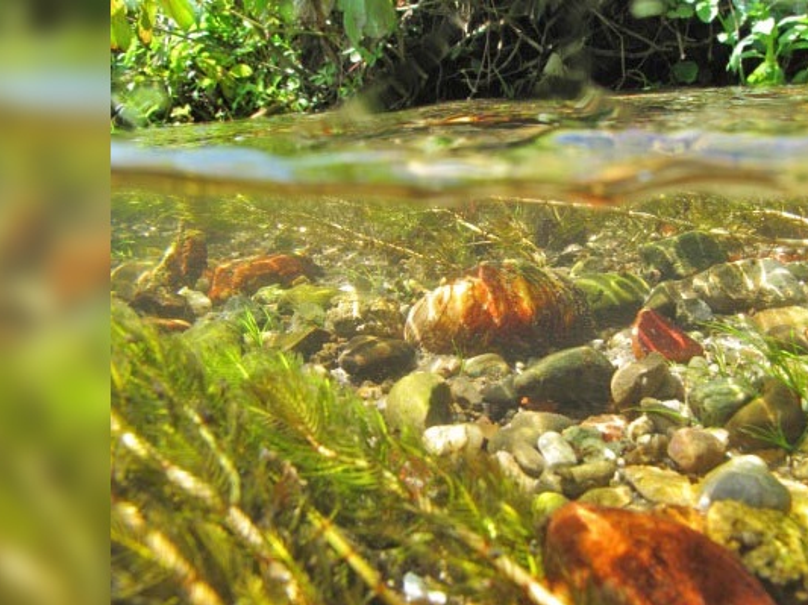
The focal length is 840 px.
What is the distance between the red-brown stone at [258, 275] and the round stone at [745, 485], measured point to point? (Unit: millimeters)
roughly 562mm
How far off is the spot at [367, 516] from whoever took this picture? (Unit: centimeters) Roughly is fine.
Depth: 51cm.
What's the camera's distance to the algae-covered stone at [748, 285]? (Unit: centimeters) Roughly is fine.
88cm from the camera.
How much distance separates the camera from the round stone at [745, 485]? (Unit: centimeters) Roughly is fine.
I'd say 57cm.
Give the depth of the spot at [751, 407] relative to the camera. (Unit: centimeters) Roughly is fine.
It's 70cm away.
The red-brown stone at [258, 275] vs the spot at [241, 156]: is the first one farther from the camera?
yes
